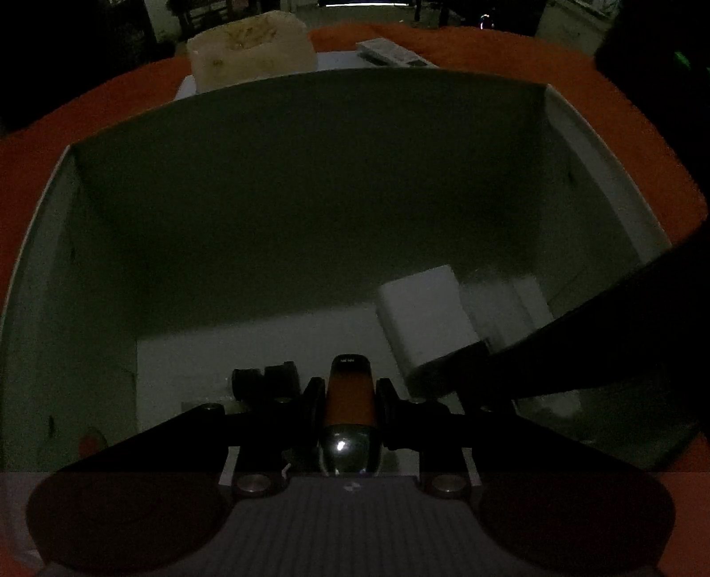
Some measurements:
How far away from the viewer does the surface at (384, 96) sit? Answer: 17.4 centimeters
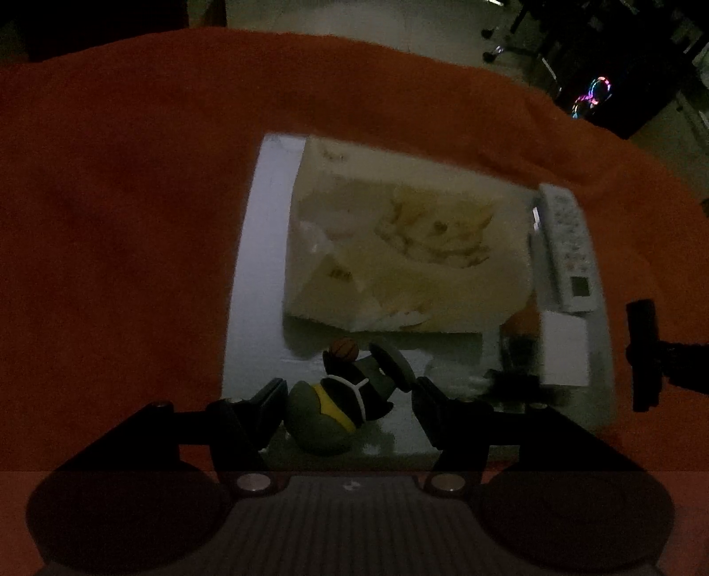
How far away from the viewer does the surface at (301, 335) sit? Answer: 27.8 centimeters
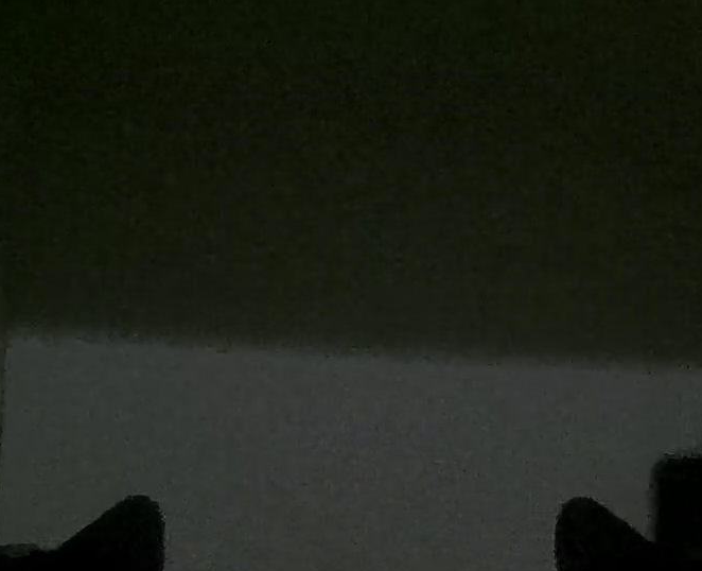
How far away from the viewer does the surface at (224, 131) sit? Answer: 27.9 centimeters
